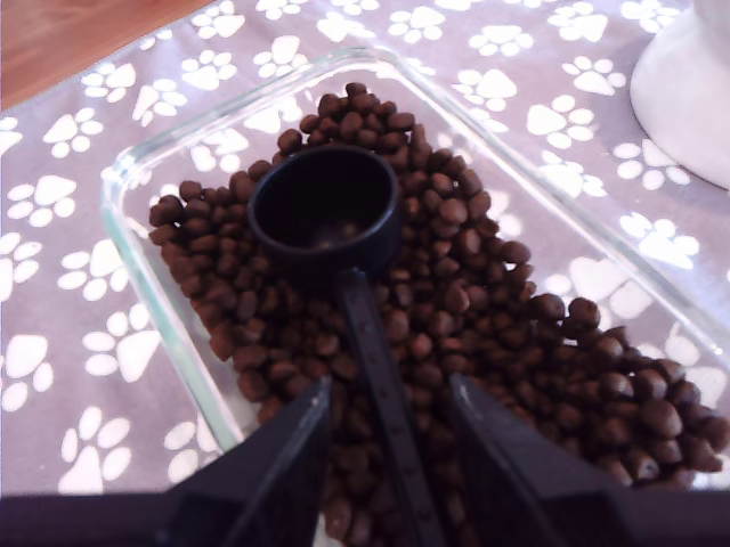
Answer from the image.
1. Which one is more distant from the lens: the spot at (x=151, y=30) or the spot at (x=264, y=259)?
The spot at (x=151, y=30).
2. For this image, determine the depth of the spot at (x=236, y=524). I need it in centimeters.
7.2 centimetres.
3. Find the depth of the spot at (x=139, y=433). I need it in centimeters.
18.8 centimetres.
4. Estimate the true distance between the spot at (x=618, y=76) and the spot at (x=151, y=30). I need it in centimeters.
27.4 centimetres.
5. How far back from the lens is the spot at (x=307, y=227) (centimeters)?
17.3 centimetres.
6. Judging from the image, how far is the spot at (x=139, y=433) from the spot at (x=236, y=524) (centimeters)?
13.4 centimetres.
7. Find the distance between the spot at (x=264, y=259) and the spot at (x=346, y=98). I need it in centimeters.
7.1 centimetres.
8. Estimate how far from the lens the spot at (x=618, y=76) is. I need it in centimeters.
26.8 centimetres.
